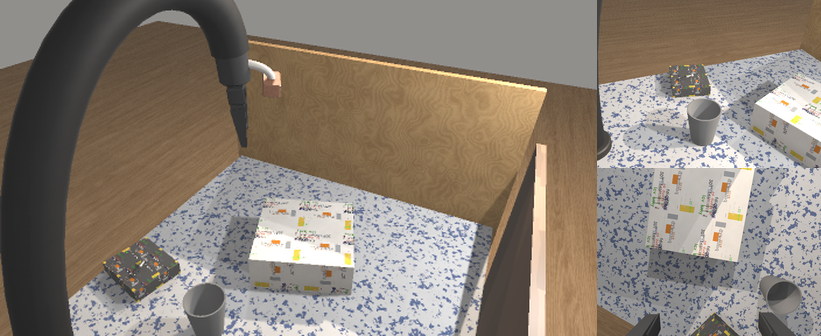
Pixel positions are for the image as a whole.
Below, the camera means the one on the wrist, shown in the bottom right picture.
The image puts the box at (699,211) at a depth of 35.0 cm.
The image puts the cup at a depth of 42.2 cm.
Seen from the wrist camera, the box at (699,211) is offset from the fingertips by 2.0 cm to the left.
